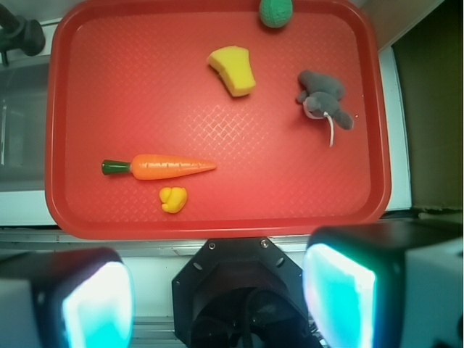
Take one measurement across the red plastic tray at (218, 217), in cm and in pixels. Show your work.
Physical size: about 42.0 cm
Opposite edges: (47, 119), (385, 119)
Size in pixels = 385 - 47 = 338 px
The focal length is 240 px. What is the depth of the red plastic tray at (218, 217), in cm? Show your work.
Depth = focal length * physical size / size in pixels = 240 * 42.0 / 338 = 29.8 cm
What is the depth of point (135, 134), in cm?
29.5
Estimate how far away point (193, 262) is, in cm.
26.7
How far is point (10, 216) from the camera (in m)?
0.31
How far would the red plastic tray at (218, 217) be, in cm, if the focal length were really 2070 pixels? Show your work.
Depth = focal length * physical size / size in pixels = 2070 * 42.0 / 338 = 257.2 cm
